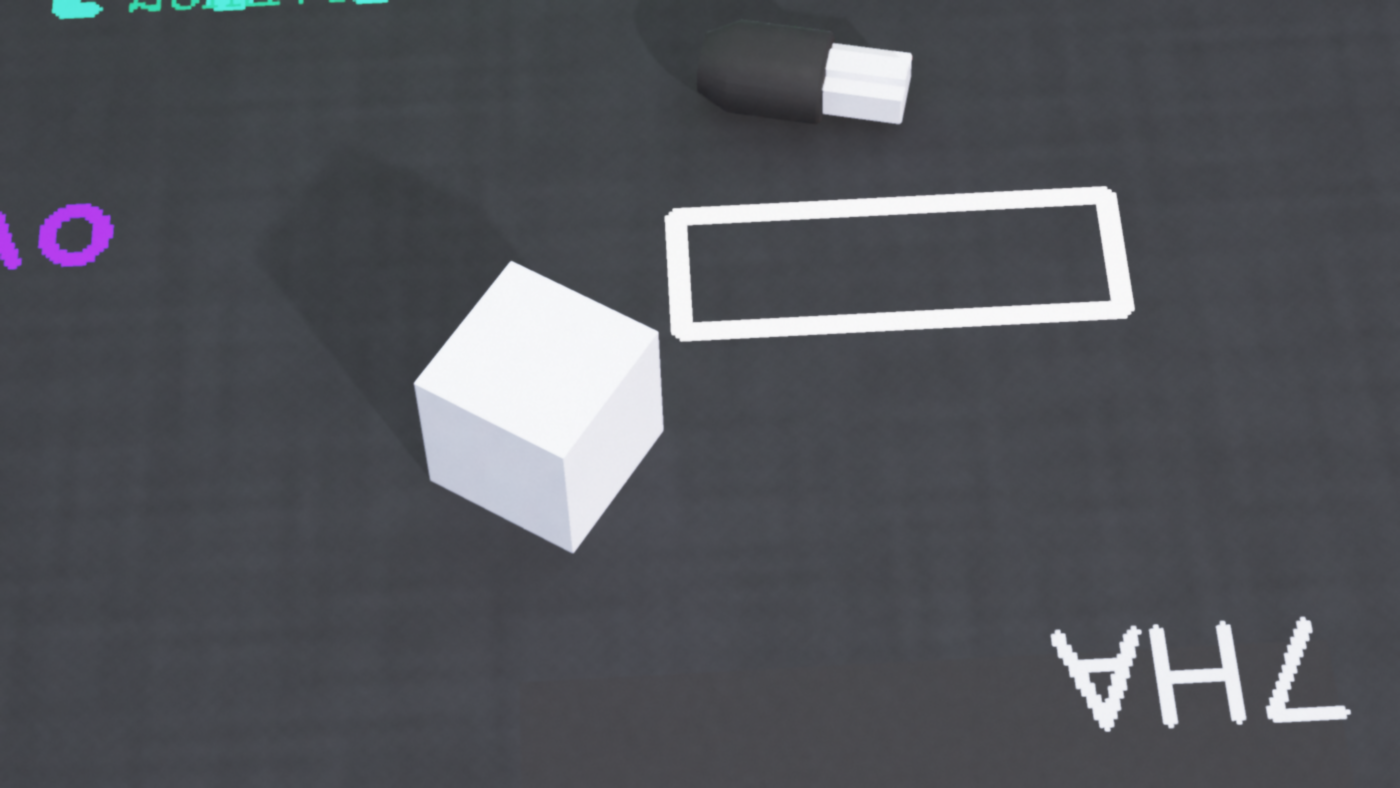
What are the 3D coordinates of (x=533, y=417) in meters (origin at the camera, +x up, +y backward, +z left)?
(-0.004, -0.508, 0.027)

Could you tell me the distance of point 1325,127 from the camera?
0.578 m

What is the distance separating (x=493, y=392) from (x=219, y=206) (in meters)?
0.089

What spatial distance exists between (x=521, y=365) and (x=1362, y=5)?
7.48 inches

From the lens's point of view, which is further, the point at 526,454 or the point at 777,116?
the point at 777,116

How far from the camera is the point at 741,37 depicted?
575mm

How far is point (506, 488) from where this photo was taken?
0.523 metres

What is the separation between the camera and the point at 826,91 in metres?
0.572

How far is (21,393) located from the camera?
54.9 cm

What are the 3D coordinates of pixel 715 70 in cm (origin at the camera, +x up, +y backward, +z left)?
(6.0, -57.3, -0.3)

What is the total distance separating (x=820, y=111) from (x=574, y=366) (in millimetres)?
89

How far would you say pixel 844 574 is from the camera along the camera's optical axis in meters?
0.524

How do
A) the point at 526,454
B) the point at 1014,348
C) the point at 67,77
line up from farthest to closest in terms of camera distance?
the point at 67,77 > the point at 1014,348 > the point at 526,454

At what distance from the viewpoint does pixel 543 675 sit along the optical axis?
51.4cm

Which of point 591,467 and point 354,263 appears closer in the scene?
point 591,467

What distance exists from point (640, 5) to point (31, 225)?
123mm

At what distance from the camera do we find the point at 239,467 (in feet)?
1.768
